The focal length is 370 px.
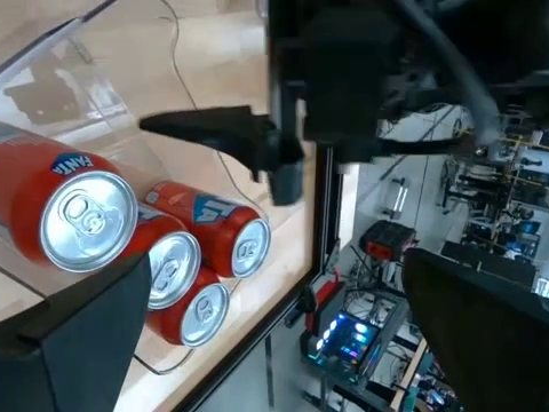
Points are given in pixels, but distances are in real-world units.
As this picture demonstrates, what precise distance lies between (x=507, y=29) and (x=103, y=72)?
297mm

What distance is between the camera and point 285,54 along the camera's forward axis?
19.4 centimetres

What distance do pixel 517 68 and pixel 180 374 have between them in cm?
54.0

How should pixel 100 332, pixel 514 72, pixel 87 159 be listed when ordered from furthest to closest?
1. pixel 87 159
2. pixel 514 72
3. pixel 100 332

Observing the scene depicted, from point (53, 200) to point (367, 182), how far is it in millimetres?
3296

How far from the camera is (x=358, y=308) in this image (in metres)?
3.74

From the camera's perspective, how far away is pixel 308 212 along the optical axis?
73.2cm

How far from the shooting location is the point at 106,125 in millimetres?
331

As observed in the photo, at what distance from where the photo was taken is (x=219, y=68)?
0.43m

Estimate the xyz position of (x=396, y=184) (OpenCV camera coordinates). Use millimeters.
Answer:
(1256, -220, 4005)

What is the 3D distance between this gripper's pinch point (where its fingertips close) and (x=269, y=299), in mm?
605

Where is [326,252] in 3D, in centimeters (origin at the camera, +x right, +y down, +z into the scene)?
(11.1, 10.1, 82.4)

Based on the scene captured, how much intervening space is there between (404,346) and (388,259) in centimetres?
79.2

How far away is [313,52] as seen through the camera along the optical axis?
0.16 m

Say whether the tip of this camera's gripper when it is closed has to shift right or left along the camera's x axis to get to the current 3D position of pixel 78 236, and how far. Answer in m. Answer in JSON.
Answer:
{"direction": "left", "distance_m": 0.105}

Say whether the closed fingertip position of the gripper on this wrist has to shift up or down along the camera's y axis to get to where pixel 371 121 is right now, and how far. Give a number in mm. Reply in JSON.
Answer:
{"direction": "up", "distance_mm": 56}

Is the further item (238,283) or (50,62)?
(238,283)

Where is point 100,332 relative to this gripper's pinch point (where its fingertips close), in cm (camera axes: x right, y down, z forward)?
(-3.6, 0.7, -3.7)

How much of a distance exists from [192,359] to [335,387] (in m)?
3.19

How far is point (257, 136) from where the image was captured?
22.9 centimetres

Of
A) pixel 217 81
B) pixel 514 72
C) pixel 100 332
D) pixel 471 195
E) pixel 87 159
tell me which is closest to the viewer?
pixel 100 332

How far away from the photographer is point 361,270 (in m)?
3.85

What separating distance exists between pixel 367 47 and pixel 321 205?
0.59 metres

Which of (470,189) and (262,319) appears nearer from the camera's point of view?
(262,319)

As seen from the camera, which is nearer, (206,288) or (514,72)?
(514,72)

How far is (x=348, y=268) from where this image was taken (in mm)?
3599

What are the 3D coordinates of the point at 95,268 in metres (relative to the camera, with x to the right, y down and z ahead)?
(-0.101, 0.035, 0.202)
